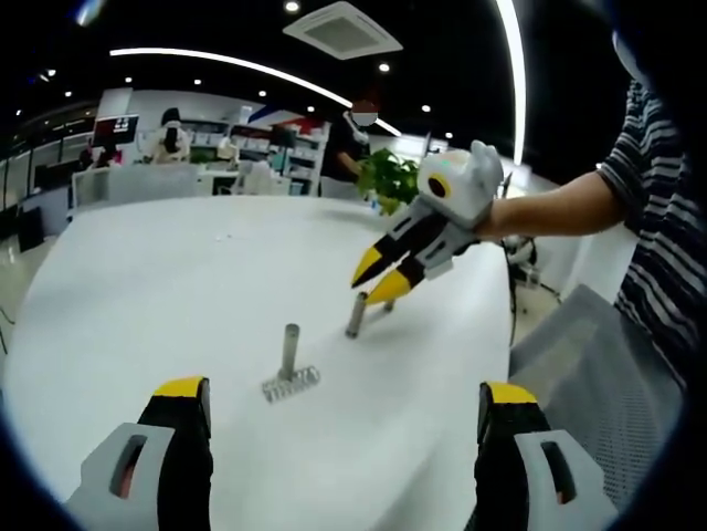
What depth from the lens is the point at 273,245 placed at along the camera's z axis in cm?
49.8

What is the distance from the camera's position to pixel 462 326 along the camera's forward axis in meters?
0.350

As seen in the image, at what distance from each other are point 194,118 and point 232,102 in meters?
0.860

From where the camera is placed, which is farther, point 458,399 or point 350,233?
point 350,233

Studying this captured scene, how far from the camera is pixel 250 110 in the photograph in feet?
12.168

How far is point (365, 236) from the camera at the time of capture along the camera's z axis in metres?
0.751

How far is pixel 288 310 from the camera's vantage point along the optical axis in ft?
0.966

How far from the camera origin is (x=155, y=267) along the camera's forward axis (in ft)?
0.951

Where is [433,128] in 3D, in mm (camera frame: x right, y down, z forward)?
(1764, -3113, 4097)

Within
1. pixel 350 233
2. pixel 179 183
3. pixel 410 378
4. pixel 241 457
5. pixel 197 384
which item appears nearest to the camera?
pixel 197 384

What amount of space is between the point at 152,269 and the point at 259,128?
511.9cm

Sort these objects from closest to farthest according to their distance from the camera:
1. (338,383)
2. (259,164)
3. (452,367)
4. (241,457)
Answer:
(241,457), (338,383), (452,367), (259,164)

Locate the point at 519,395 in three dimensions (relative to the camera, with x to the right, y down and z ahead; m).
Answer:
(0.076, 0.055, 0.075)

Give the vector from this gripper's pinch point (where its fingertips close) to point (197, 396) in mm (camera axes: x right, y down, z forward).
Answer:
(-65, -9, -46)

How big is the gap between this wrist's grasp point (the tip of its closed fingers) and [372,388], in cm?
10.6

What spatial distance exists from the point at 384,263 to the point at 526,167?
507.7cm

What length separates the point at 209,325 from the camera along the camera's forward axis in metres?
0.225

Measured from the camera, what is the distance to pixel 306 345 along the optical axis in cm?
24.4

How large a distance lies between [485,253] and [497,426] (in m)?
1.209

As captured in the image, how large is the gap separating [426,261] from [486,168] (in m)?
0.109

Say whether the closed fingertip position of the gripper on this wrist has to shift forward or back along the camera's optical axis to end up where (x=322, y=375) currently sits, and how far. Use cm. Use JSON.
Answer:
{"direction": "forward", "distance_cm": 9.4}

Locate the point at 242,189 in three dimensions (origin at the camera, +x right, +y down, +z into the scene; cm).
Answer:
(-131.9, -102.4, 249.2)

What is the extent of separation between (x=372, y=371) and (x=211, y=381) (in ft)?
0.524

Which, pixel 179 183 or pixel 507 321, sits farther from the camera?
pixel 179 183

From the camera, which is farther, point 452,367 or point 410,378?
point 452,367

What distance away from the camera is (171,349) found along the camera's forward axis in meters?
0.175

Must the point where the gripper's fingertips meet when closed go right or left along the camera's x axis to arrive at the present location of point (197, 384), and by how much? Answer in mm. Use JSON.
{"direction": "left", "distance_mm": 71}
